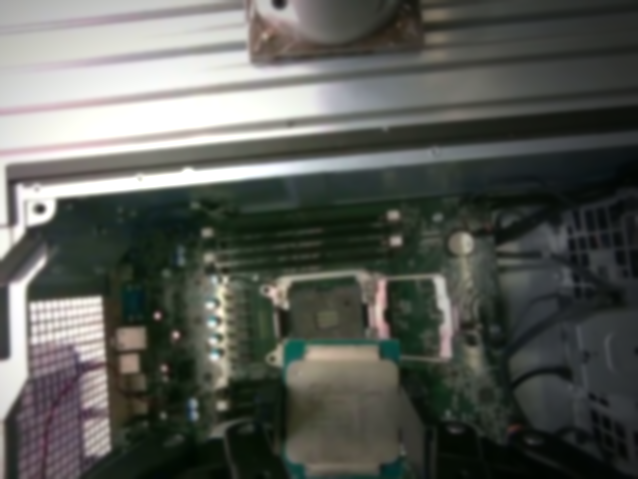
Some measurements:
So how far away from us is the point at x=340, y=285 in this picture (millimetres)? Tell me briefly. Somewhere near 329 millimeters.
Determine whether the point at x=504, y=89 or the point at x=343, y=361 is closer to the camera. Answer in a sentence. I'd say the point at x=343, y=361.
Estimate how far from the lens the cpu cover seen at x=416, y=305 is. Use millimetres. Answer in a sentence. The camera is 330 millimeters from the cpu cover seen at x=416, y=305.
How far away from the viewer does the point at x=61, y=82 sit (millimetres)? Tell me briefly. Around 370 millimeters.
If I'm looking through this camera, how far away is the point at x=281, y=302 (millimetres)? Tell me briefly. 327 millimeters.
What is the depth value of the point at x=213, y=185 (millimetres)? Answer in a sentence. It's roughly 196 millimeters from the lens.
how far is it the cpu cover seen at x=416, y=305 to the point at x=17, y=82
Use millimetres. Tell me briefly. Straight line: 409 millimeters.
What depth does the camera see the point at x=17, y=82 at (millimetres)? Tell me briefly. 369 millimeters or so.
